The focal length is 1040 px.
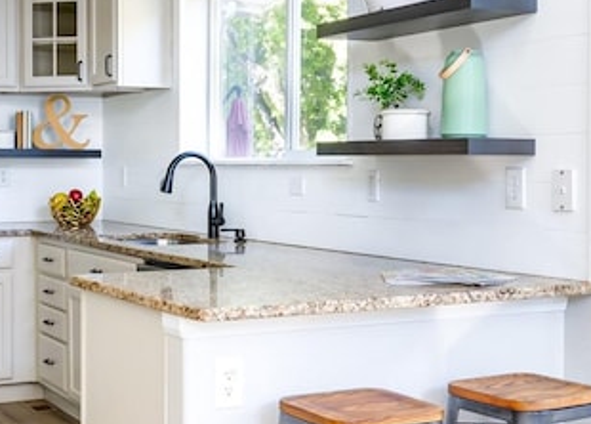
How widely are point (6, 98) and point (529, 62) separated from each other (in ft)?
11.4

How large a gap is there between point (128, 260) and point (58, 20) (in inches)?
72.3

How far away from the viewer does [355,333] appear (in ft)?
8.60

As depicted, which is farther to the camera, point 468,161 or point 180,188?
point 180,188

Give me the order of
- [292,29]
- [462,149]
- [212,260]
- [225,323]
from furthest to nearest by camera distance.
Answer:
[292,29] > [212,260] > [462,149] > [225,323]

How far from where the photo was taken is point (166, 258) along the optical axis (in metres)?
3.80

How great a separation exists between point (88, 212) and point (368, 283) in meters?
2.79

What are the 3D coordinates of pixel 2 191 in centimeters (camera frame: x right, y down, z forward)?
(-162, -11, 565)

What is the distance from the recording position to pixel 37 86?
538 centimetres

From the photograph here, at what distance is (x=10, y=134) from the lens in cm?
553

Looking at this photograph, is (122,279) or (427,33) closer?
(122,279)

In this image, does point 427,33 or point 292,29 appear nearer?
point 427,33

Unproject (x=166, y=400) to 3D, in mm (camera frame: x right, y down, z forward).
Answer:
(-308, 449, 2463)

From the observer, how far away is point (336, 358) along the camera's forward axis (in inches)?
102

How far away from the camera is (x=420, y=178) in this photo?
3450mm

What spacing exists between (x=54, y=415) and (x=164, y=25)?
1957 mm

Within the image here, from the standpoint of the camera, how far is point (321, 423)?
2236 millimetres

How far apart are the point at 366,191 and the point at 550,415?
4.70ft

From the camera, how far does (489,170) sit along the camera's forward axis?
10.4 ft

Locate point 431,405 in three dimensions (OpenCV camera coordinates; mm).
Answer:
(302, 431, 2339)

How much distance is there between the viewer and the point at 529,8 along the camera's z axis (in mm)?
2945

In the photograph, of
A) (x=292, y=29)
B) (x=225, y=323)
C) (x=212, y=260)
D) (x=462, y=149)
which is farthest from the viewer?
(x=292, y=29)

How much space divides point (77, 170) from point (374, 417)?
392cm
